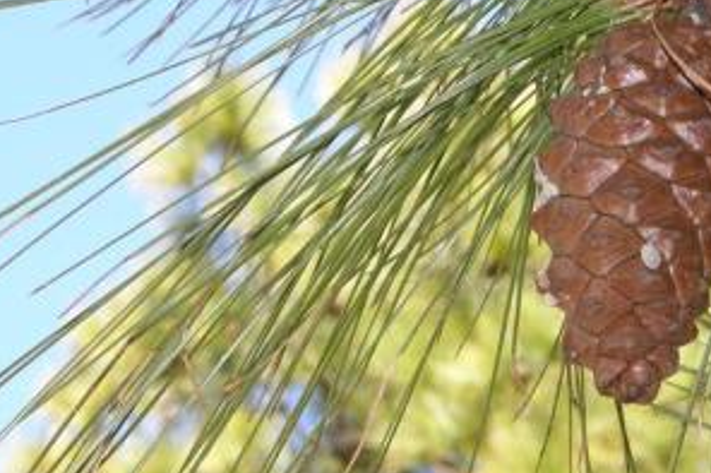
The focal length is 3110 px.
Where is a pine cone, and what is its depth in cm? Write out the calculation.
Location: (644, 198)
Edge pixels: (611, 394), (678, 25)
Span in pixels = √((678 − 611)² + (394 − 25)²) = 375 px
Real span ≈ 10.5 cm
Depth = focal length × real span ÷ span in pixels = 3110 × 10.5 ÷ 375 = 87.1 cm
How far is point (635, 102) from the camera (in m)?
0.865
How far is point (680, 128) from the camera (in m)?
0.870
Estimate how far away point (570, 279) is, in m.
0.869
